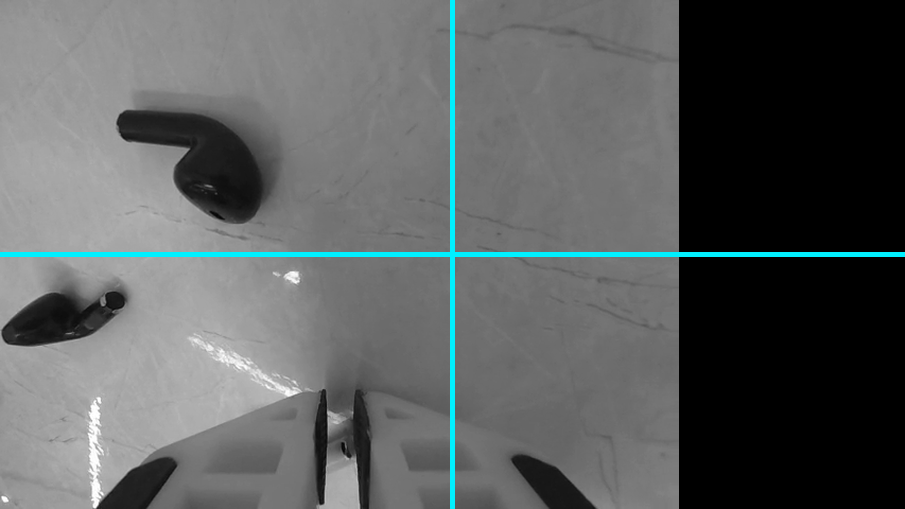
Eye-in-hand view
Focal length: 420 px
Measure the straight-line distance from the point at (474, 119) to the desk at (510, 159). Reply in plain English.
About 8 mm.
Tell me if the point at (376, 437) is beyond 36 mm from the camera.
Yes.
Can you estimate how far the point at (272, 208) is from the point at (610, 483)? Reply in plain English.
About 82 mm, straight-line.
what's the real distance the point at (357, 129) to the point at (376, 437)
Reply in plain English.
~51 mm
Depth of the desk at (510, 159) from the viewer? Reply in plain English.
It's about 62 mm away.
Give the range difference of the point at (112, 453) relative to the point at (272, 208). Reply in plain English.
The point at (112, 453) is 59 mm farther back.
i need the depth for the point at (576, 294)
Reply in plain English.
Roughly 66 mm from the viewpoint.
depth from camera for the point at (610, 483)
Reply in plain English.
Roughly 77 mm.
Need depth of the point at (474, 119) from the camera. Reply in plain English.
Approximately 62 mm.
